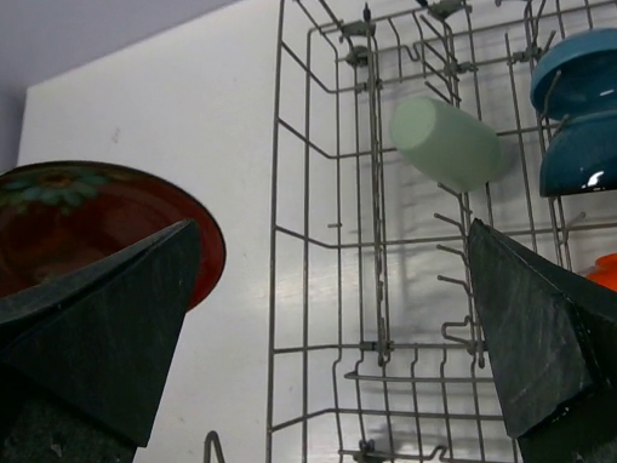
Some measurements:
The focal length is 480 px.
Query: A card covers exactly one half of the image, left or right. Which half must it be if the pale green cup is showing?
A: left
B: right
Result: A: left
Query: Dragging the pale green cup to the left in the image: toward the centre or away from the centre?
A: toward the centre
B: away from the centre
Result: A: toward the centre
